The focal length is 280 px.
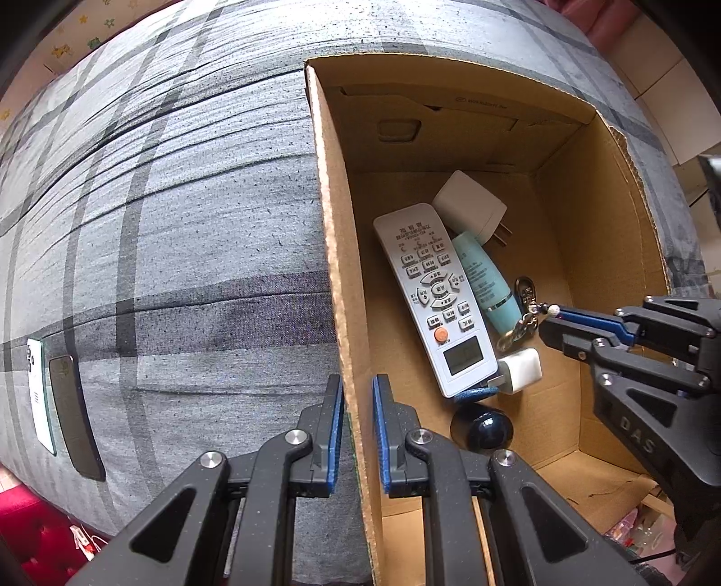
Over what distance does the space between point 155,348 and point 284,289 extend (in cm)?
12.9

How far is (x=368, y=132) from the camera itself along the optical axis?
0.527ft

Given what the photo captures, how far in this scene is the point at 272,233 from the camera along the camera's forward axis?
8.02 inches

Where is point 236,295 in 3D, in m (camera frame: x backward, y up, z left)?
(-0.198, 0.012, 0.091)

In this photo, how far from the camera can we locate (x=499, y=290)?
0.17m

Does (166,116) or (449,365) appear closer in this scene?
(449,365)

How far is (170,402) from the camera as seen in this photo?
187mm

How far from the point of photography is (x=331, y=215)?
8.8 cm

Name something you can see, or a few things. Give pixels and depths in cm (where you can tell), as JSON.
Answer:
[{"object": "smaller white charger", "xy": [522, 370], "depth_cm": 16.6}, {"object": "white phone", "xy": [39, 397]}, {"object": "dark glossy ball", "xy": [484, 428], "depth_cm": 15.5}, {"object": "dark phone", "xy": [75, 415]}, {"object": "grey plaid bedcover", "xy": [189, 235], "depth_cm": 20.3}]

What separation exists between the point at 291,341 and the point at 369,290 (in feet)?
0.22

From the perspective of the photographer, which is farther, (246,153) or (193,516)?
(246,153)

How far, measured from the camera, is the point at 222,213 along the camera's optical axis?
20.5 centimetres

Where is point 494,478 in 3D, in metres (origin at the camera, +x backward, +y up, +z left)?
(-0.061, -0.047, -0.039)

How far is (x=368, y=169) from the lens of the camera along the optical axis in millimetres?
202

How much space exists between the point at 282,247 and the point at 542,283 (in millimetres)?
219

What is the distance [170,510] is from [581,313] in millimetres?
198

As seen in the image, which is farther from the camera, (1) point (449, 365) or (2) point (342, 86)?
(1) point (449, 365)

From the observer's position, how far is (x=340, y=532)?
0.574ft
